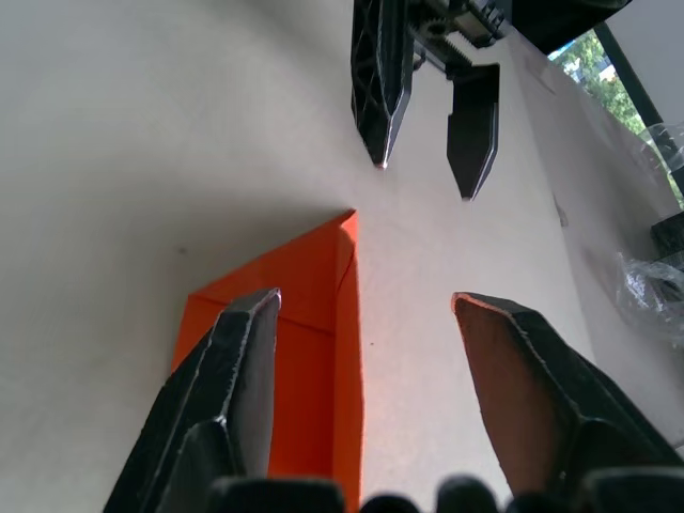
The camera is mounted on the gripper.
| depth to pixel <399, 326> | 19 centimeters |
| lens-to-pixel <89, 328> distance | 12 centimeters |
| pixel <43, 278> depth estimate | 12 centimeters |
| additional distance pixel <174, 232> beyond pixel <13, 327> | 4 centimeters |
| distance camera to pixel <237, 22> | 23 centimeters |
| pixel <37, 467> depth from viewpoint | 10 centimeters |
